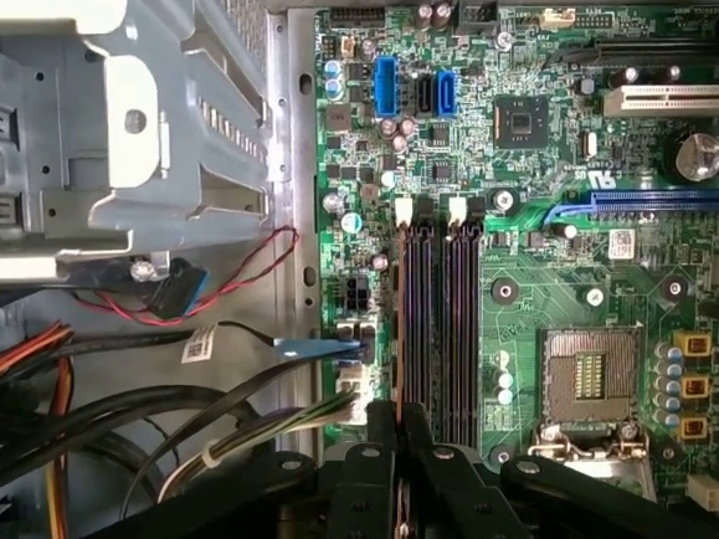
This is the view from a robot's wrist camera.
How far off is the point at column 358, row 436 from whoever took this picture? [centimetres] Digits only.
21.6

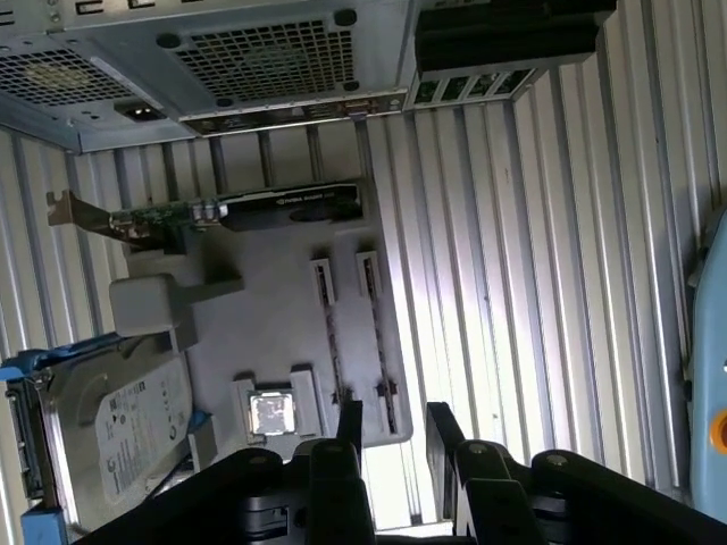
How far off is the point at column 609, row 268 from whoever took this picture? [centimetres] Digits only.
36.3

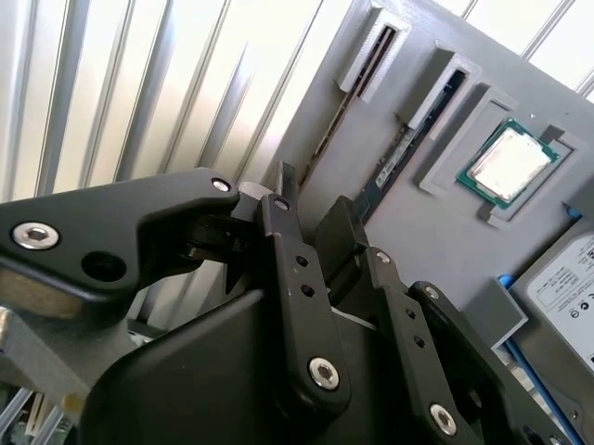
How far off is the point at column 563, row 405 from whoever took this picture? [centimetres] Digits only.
18.2

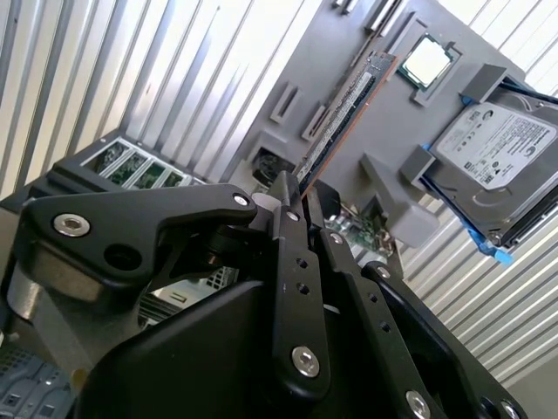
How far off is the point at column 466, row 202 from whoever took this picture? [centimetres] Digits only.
28.2

